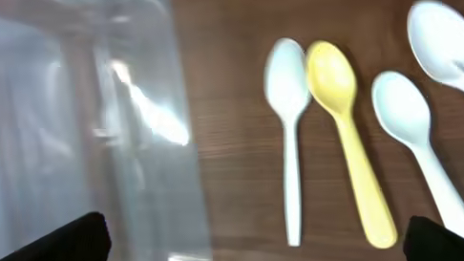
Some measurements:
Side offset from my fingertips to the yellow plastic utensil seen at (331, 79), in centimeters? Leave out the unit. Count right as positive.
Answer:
5.7
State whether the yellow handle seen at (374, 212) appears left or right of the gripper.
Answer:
right
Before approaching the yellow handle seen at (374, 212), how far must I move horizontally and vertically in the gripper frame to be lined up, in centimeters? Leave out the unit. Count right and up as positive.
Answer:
8.8, -9.0
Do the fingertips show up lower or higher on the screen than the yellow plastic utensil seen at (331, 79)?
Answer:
lower
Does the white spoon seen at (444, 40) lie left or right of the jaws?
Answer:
right
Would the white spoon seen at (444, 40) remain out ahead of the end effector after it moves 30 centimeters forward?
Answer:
no
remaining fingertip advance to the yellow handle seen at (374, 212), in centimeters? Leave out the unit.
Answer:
10.8
